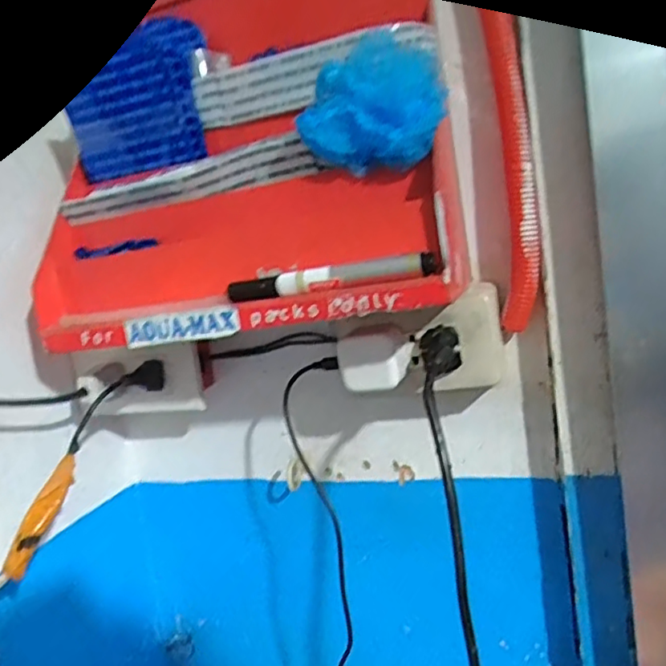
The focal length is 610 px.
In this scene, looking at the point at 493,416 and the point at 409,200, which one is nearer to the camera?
the point at 409,200

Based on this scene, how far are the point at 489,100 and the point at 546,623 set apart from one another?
1.399ft

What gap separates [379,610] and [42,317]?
0.384m

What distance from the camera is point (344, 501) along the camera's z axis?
1.748 ft

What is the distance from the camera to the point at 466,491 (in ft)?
1.712

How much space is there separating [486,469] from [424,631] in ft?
0.554

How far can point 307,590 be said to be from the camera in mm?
574

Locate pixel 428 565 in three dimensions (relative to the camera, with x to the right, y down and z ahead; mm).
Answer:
(82, 201, 527)

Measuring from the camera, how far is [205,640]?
617 mm

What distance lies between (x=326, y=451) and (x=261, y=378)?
8.9 centimetres

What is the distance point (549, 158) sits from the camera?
16.56 inches

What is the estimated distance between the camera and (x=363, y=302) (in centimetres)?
37.1

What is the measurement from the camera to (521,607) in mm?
521

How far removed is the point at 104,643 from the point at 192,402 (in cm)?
24.8

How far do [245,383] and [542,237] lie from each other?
0.287 metres

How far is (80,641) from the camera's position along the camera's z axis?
1.746ft

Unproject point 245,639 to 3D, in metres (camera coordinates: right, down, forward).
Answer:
(-0.087, 0.306, 0.605)

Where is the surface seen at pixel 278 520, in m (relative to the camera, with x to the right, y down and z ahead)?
(-0.052, 0.177, 0.573)

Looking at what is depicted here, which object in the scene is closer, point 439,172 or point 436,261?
point 436,261

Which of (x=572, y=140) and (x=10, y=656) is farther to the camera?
(x=10, y=656)

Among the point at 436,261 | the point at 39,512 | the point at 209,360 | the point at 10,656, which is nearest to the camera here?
the point at 436,261

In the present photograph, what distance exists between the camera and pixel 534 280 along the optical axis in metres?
0.442

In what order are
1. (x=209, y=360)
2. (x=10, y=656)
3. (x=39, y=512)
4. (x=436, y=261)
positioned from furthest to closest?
(x=209, y=360), (x=10, y=656), (x=39, y=512), (x=436, y=261)
